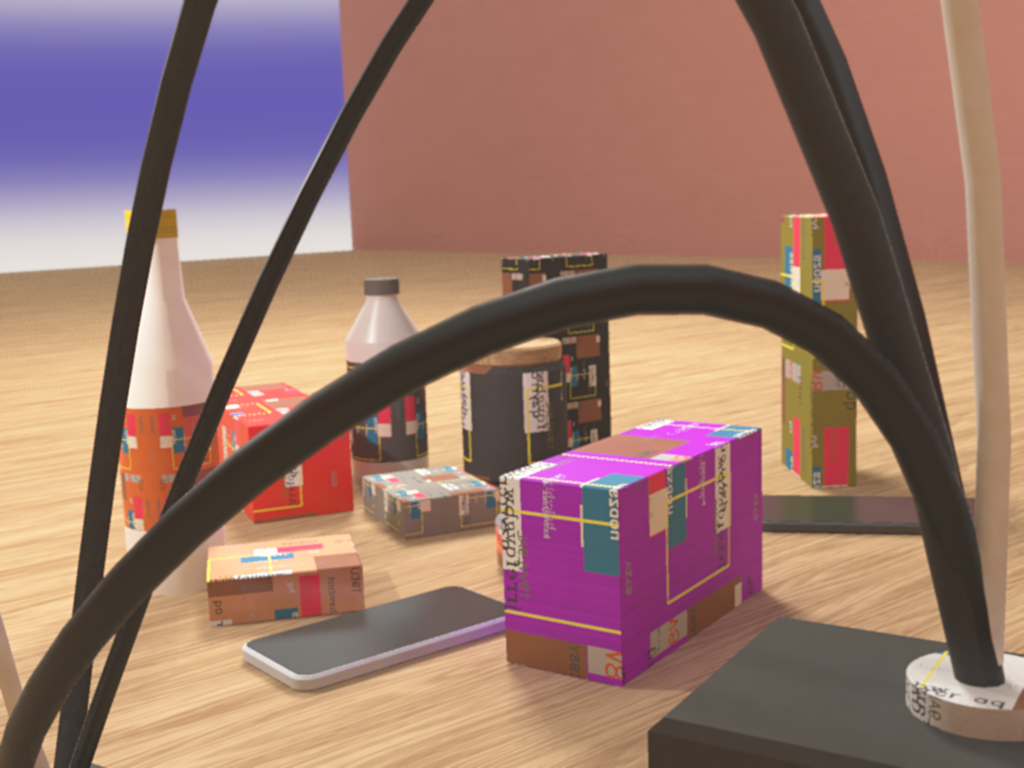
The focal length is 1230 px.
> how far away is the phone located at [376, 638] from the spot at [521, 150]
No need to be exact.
About 176 inches
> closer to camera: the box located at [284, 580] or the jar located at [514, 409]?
The box
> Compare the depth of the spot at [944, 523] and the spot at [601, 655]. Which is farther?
The spot at [601, 655]
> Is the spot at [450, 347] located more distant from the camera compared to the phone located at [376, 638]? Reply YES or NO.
NO
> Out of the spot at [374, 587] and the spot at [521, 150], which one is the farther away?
The spot at [521, 150]
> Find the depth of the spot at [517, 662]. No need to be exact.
About 24 inches
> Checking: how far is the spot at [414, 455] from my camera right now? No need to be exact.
About 41 inches
